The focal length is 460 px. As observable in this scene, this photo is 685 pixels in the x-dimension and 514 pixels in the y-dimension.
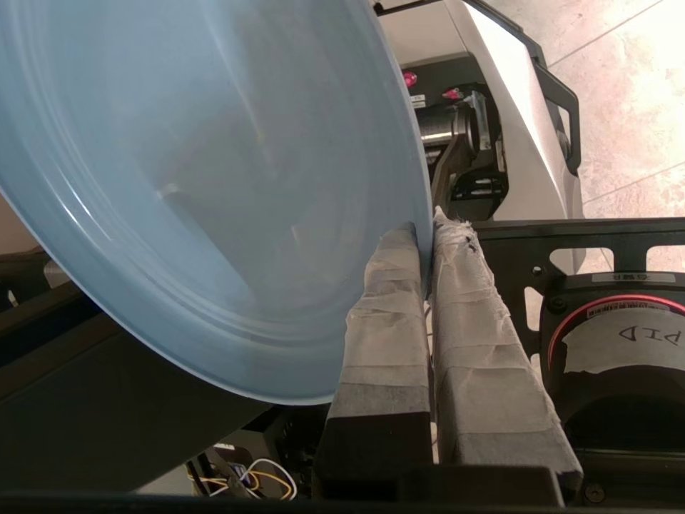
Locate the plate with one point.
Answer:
(179,179)

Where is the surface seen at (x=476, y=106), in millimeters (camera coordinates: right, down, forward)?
(251, -281, 838)

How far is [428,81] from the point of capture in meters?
0.84

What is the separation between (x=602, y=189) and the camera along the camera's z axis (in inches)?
40.55

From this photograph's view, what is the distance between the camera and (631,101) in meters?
0.91

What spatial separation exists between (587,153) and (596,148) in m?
0.02

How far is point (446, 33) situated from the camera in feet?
2.59

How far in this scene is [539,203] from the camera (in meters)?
0.89

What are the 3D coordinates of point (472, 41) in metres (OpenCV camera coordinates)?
(0.226, -0.376, 0.778)

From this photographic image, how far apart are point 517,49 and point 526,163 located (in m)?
0.21

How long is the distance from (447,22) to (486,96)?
0.14m

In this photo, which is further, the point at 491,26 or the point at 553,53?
the point at 553,53

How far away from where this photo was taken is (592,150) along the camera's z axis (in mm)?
993

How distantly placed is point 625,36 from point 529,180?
0.35m

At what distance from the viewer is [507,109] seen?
0.81 metres

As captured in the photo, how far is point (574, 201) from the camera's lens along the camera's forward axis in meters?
0.88
